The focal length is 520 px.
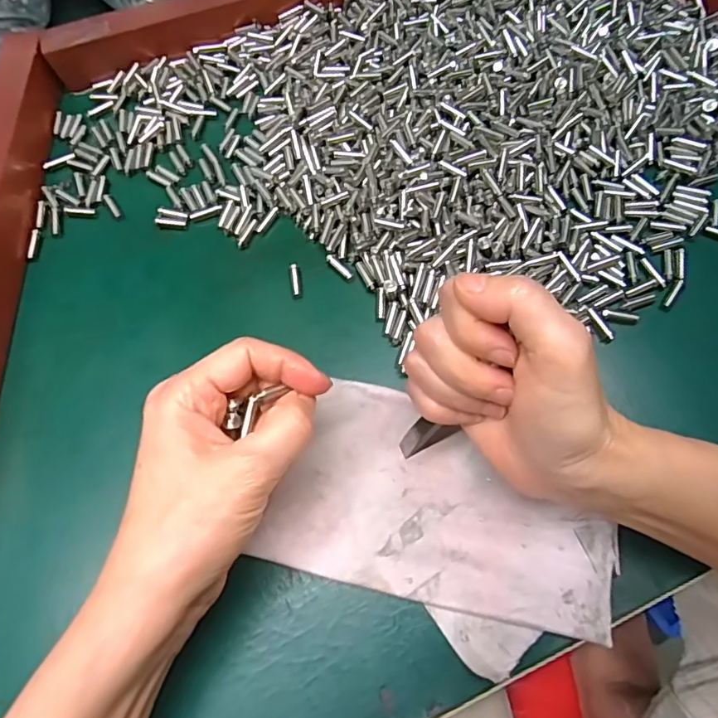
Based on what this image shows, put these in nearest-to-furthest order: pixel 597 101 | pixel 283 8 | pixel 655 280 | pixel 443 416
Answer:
pixel 443 416 < pixel 655 280 < pixel 597 101 < pixel 283 8

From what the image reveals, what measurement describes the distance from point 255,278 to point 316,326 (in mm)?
50

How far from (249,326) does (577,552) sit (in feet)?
0.680

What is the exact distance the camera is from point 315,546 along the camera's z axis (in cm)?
26.4

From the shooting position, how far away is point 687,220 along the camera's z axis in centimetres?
29.9

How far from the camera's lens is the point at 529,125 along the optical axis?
315 millimetres

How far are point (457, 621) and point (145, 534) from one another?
140 millimetres

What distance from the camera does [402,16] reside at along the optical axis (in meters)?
0.368

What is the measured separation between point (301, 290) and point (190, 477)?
0.140 meters

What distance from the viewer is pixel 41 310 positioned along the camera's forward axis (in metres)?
0.322

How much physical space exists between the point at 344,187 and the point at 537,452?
20.1 centimetres

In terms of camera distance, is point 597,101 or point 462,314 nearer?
point 462,314

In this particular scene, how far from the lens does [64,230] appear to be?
0.339 metres

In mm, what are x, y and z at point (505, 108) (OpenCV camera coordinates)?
(99, -168, 320)

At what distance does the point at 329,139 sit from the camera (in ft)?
1.084

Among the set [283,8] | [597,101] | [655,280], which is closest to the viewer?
[655,280]

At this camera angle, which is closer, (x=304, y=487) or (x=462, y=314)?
(x=462, y=314)

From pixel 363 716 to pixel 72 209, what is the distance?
1.066 ft

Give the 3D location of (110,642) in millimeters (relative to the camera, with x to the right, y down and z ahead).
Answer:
(-79, 89, 192)

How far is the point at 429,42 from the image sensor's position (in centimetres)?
35.6

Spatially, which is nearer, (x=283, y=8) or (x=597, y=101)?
(x=597, y=101)

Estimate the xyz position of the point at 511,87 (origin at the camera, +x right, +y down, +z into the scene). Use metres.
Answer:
(0.106, -0.187, 0.327)

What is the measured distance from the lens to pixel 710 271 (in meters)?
0.309
